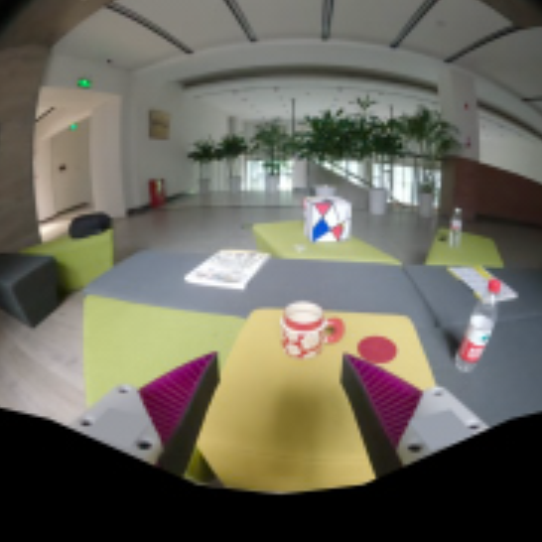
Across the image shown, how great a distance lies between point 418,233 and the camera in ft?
9.849

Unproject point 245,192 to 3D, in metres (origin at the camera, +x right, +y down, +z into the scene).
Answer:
(-0.662, -2.025, 6.484)

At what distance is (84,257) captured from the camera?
1.561m

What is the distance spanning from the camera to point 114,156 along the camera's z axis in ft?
12.732

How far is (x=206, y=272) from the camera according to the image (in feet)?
3.260

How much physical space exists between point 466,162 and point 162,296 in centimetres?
507.6

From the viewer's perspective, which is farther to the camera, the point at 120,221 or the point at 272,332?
the point at 120,221

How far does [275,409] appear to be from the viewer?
406 millimetres

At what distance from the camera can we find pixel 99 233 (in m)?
1.647

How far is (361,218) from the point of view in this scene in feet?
12.269

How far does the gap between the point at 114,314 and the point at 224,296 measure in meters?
0.384

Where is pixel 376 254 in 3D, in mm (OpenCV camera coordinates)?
(502, -75, 1168)

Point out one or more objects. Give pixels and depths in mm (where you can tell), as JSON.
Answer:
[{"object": "dark armchair", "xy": [19, 284]}, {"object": "red label", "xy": [472, 352], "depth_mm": 425}, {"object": "yellow-green tabletop", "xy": [281, 418], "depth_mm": 387}]

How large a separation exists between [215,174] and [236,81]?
2.751m

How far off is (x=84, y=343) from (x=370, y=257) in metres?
1.170

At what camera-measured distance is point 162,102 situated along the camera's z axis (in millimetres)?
4505

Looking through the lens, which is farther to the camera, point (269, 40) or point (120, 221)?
point (120, 221)

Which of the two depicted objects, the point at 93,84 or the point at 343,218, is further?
the point at 93,84
